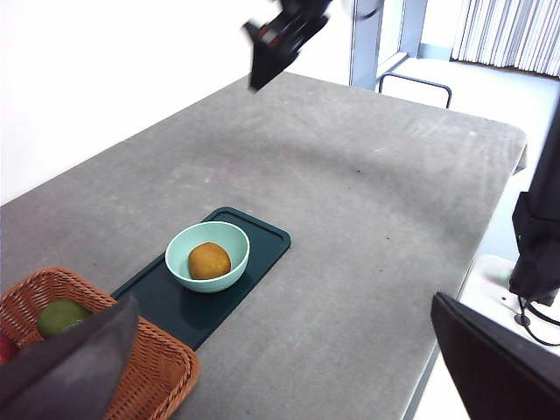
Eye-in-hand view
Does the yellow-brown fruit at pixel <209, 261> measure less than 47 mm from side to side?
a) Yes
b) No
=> b
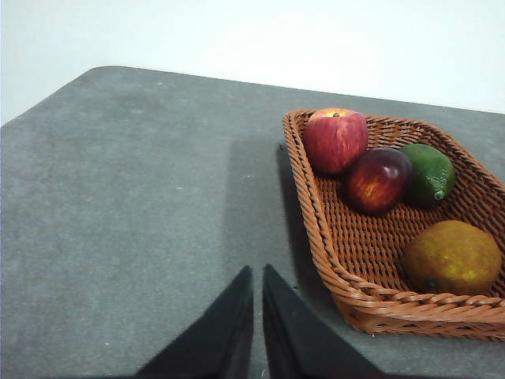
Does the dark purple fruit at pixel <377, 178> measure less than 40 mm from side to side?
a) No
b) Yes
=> a
